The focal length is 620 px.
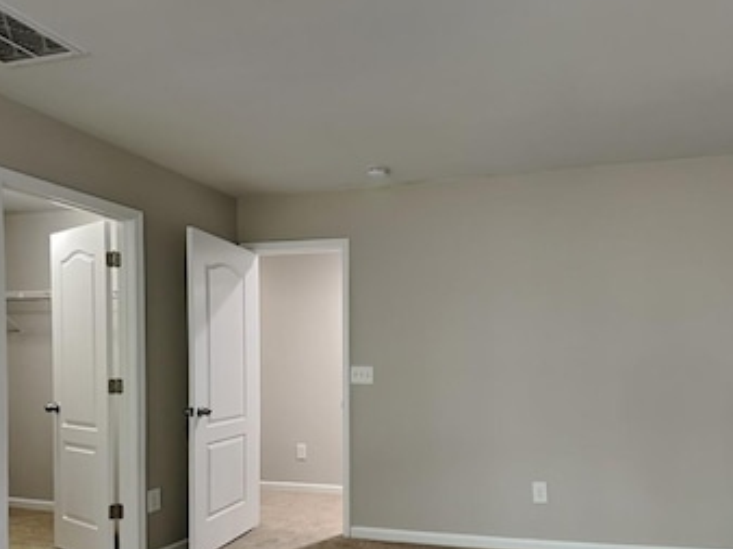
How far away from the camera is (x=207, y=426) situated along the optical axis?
3.99 m

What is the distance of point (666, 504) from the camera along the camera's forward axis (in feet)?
10.9

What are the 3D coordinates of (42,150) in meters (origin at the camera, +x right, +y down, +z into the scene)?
(-1.49, -0.55, 3.40)

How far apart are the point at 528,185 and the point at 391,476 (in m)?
2.12

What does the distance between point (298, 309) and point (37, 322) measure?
208cm

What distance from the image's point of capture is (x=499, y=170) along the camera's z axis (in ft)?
13.0

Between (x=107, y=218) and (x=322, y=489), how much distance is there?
311 cm

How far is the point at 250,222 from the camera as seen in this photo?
15.8 ft

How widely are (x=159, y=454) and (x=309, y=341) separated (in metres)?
2.23

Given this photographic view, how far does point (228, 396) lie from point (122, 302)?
2.84ft

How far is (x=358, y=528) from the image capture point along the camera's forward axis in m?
4.13

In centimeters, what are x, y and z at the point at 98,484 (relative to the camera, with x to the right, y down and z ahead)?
(-155, 127, 388)

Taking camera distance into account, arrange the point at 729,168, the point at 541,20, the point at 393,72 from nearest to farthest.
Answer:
the point at 541,20 < the point at 393,72 < the point at 729,168

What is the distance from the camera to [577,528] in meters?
3.54

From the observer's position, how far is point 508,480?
12.3 ft

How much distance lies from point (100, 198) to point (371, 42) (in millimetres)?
1915

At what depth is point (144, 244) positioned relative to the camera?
3967mm

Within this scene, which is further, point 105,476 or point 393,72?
point 105,476

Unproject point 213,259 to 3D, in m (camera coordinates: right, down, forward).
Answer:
(-0.92, -0.06, 4.21)

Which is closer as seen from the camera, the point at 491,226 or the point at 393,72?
the point at 393,72

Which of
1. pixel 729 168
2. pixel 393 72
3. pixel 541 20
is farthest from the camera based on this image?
pixel 729 168

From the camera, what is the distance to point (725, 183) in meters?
3.44

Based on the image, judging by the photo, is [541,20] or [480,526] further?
[480,526]
